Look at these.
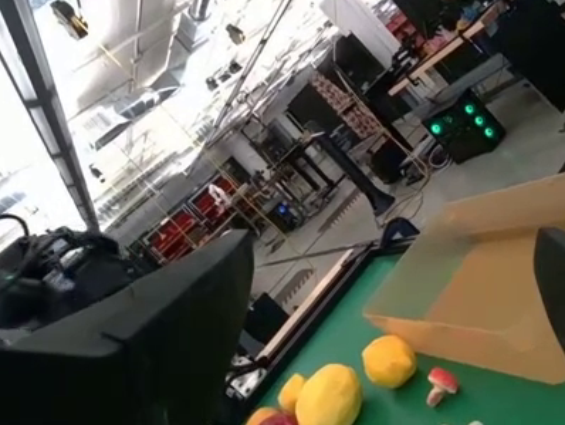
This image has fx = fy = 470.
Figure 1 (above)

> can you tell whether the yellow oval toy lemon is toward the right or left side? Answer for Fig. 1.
right
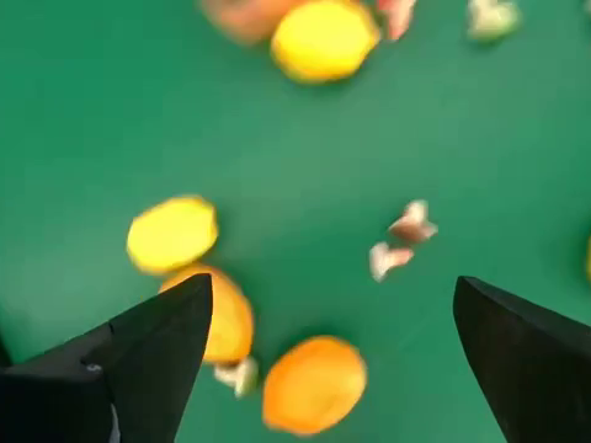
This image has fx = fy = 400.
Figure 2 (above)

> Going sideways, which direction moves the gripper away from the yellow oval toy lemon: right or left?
right
